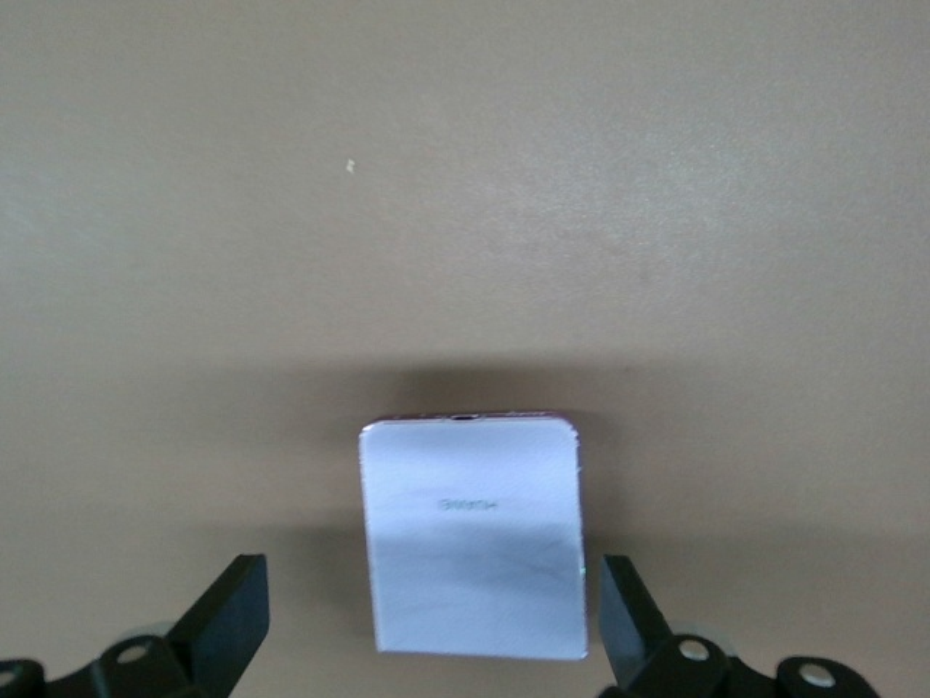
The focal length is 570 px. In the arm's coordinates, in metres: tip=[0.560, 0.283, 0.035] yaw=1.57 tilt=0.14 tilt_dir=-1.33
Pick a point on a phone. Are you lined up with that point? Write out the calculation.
Phone: at (472, 495)
Going straight down, the gripper lands at: (449, 529)
Offset right in the image ≈ 0.008 m
Offset up in the image ≈ 0.012 m
Image right, in the arm's axes = (cos(yaw), sin(yaw)) = (cos(1.57), sin(1.57)) = (0.001, 1.000)
Image up, in the arm's axes = (-sin(yaw), cos(yaw)) = (-1.000, 0.001)
Move = offset right · image right + offset up · image up = 0.008 · (0.001, 1.000) + 0.012 · (-1.000, 0.001) = (-0.012, 0.008) m
New position = tip + move = (0.560, 0.283) + (-0.012, 0.008) = (0.548, 0.291) m
Length of the move = √((-0.012)² + 0.008²) = 0.014 m
Lined up (within 0.02 m)? 0.014 < 0.02, so yes
